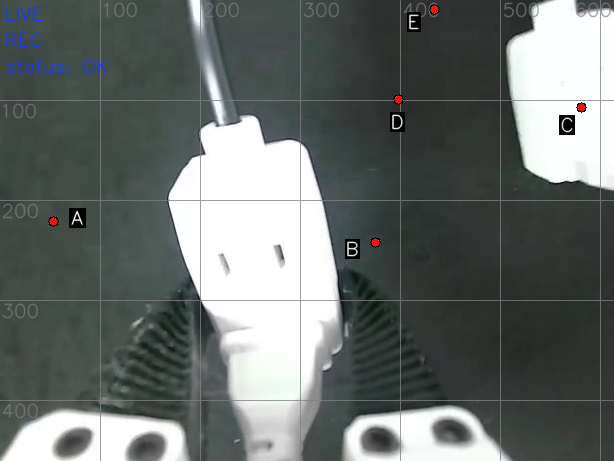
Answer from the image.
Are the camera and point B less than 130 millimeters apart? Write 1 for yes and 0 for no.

0

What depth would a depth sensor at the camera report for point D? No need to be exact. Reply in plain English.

Point D has a depth from the camera of 159 millimeters.

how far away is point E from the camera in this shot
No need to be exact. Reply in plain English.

Looking through the camera, point E is about 149 millimeters away.

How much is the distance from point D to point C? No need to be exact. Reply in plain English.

The vector from point D to point C has a length of 56 millimeters.

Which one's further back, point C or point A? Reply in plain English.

Between point C and point A, the object deeper in the scene is point A.

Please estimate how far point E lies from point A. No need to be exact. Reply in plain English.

The straight-line distance between point E and point A is 158 millimeters.

